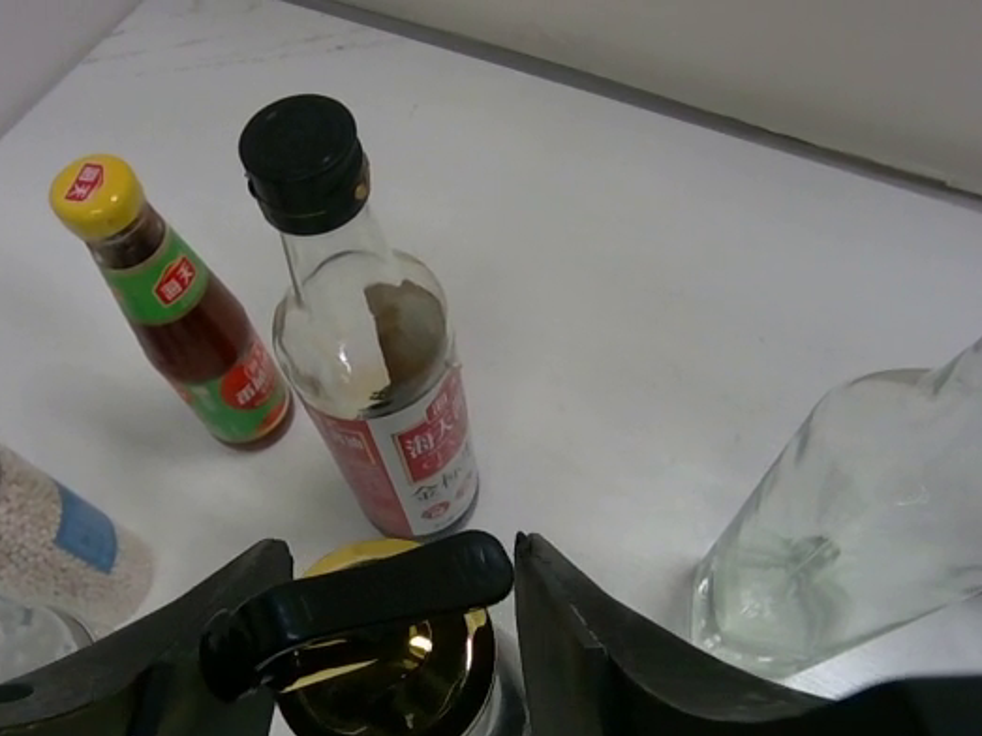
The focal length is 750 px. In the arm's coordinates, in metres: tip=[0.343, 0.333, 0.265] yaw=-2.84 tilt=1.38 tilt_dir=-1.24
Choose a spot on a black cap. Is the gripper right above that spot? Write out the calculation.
Black cap: pixel (301, 149)
Spot straight below the gripper: (480, 733)
Gap right in the image: about -0.025 m
Gap up in the image: about 0.102 m
Image right, in the arm's axes = (cos(yaw), sin(yaw)) = (cos(-2.84), sin(-2.84)) = (-0.955, -0.297)
Image up, in the arm's axes = (-sin(yaw), cos(yaw)) = (0.297, -0.955)
Move = gap right * image right + gap up * image up = -0.025 * (-0.955, -0.297) + 0.102 * (0.297, -0.955) = (0.054, -0.090) m
Goal = tip + move = (0.343, 0.333) + (0.054, -0.090) = (0.397, 0.243) m
Distance to move = sqrt(0.054^2 + (-0.090)^2) = 0.105 m
Lined up (within 0.02 m)? 0.105 >= 0.02, so no
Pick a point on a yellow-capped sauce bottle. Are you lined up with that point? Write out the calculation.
Yellow-capped sauce bottle: pixel (196, 337)
Spot straight below the gripper: (480, 733)
Gap right in the image: about -0.115 m
Gap up in the image: about 0.154 m
Image right, in the arm's axes = (cos(yaw), sin(yaw)) = (cos(-2.84), sin(-2.84)) = (-0.955, -0.297)
Image up, in the arm's axes = (-sin(yaw), cos(yaw)) = (0.297, -0.955)
Move = gap right * image right + gap up * image up = -0.115 * (-0.955, -0.297) + 0.154 * (0.297, -0.955) = (0.156, -0.113) m
Goal = tip + move = (0.343, 0.333) + (0.156, -0.113) = (0.499, 0.220) m
Distance to move = sqrt(0.156^2 + (-0.113)^2) = 0.193 m
Lined up (within 0.02 m)? 0.193 >= 0.02, so no
